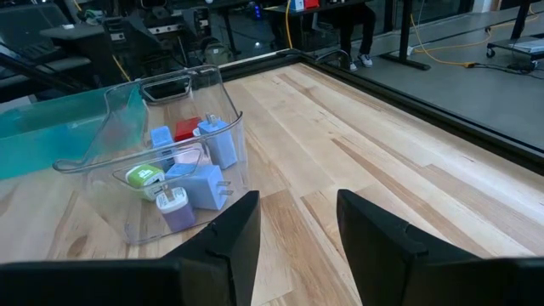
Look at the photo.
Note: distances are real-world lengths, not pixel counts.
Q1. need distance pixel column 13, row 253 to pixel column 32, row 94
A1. Just about 84.4cm.

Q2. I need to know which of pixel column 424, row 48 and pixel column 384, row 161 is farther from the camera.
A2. Pixel column 424, row 48 is farther.

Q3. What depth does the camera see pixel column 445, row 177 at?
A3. Looks like 30.6cm.

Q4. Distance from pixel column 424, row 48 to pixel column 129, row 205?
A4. Approximately 391.3cm.

